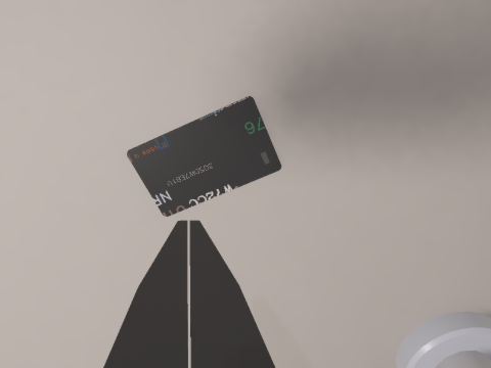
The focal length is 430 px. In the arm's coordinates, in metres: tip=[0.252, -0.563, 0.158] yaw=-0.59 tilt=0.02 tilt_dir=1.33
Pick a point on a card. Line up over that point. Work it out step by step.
Card: pixel (206, 157)
Spot straight below the gripper: (189, 137)
Offset right in the image ≈ 0.010 m
Offset up in the image ≈ -0.014 m
Image right, in the arm's axes = (cos(yaw), sin(yaw)) = (cos(-0.59), sin(-0.59)) = (0.831, -0.556)
Image up, in the arm's axes = (-sin(yaw), cos(yaw)) = (0.556, 0.831)
Move = offset right × image right + offset up × image up = 0.010 × (0.831, -0.556) + (-0.014) × (0.556, 0.831) = (0.001, -0.017) m
New position = tip + move = (0.252, -0.563) + (0.001, -0.017) = (0.253, -0.580) m
Distance to move = √(0.001² + (-0.017)²) = 0.017 m
Lined up before the move (within 0.02 m)? 0.017 < 0.02, so yes
